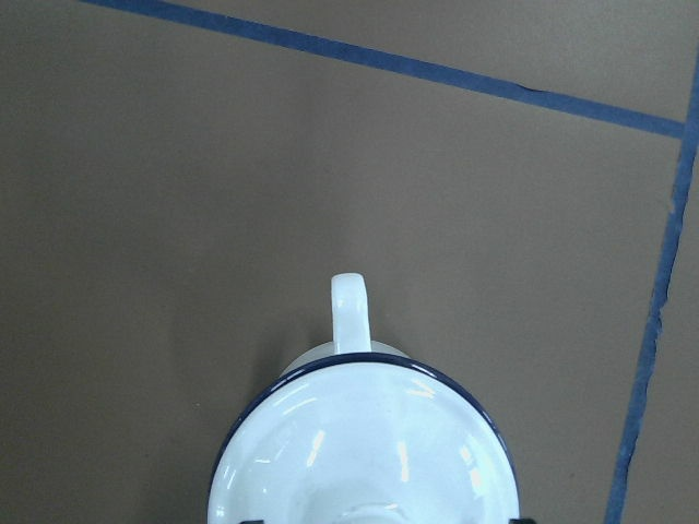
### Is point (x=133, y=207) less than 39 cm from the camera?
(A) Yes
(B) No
(A)

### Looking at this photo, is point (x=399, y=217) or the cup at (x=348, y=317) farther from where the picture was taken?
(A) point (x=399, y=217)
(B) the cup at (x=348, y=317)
(A)

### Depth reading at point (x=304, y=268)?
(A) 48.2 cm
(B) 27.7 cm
(B)

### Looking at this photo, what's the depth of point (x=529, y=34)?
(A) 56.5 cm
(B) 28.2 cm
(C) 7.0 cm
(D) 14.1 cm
(B)

